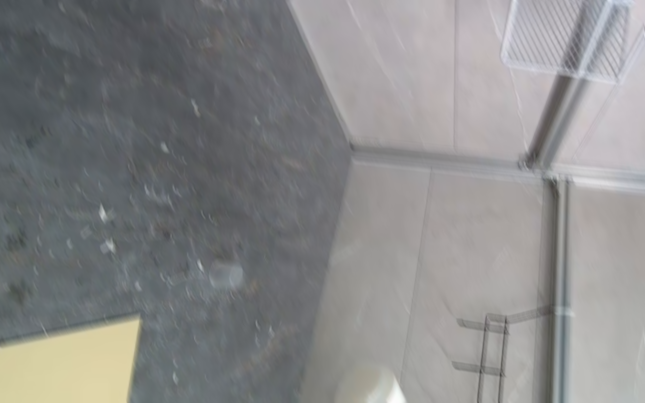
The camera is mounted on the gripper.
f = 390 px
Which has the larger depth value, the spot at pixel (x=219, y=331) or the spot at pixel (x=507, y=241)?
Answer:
The spot at pixel (x=507, y=241)
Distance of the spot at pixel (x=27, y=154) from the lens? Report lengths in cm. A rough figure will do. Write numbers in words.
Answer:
Twenty-nine centimetres
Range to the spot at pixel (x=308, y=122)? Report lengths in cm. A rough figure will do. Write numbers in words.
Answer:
Sixty-five centimetres
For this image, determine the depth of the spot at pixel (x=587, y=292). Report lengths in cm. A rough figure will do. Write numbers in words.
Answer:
Sixty-eight centimetres
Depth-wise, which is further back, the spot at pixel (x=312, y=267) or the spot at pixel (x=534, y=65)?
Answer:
The spot at pixel (x=312, y=267)
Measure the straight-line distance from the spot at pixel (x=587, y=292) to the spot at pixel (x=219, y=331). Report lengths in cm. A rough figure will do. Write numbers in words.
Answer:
Sixty-seven centimetres
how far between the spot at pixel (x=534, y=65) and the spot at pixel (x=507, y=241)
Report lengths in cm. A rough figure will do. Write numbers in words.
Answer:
Forty-six centimetres
